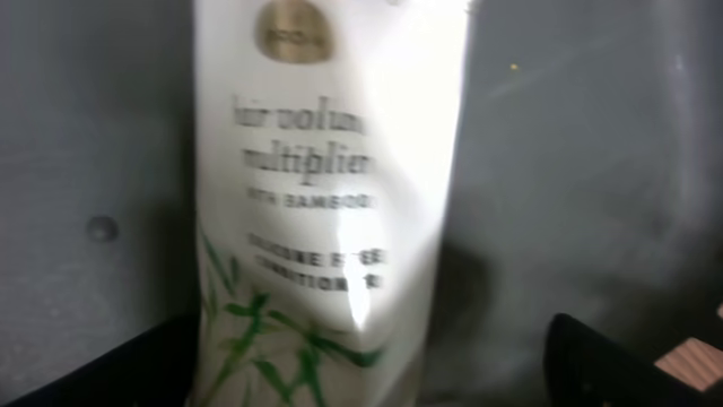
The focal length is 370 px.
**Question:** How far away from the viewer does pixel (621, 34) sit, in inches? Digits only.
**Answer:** 5.6

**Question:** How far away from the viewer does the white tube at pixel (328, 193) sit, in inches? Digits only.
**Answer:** 2.8

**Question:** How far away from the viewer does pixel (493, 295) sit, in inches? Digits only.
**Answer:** 6.1

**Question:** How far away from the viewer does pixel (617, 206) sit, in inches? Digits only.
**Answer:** 6.4

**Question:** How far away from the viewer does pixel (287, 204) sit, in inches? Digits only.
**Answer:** 2.9

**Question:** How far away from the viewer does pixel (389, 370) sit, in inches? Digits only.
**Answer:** 3.2

